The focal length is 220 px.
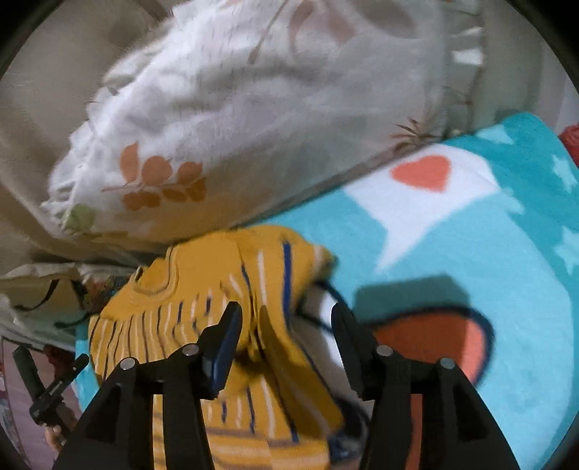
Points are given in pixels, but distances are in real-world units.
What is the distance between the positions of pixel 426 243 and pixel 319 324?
109 mm

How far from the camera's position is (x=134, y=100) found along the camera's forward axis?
0.320 feet

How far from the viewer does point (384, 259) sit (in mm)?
166

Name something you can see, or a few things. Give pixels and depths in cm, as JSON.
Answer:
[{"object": "floral pillow", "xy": [253, 109], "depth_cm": 11.6}]

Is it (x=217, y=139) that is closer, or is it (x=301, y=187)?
(x=217, y=139)

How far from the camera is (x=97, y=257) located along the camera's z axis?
310 millimetres

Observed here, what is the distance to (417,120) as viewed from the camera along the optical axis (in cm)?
14.8

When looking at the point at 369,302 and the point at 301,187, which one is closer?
the point at 369,302

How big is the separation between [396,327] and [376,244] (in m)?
0.068

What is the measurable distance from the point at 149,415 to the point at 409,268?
183 mm

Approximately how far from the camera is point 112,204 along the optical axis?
0.484 ft

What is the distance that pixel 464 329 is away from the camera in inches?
4.63

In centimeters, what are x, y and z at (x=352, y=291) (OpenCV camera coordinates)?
(5.3, 3.4, 17.1)

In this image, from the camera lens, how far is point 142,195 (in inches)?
5.88

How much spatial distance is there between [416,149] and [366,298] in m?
0.157

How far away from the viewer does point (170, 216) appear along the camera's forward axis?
0.607ft

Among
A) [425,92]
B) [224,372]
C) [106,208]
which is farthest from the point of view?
[106,208]

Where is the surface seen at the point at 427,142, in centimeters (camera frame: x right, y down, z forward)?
(14.8, -11.1, 17.9)
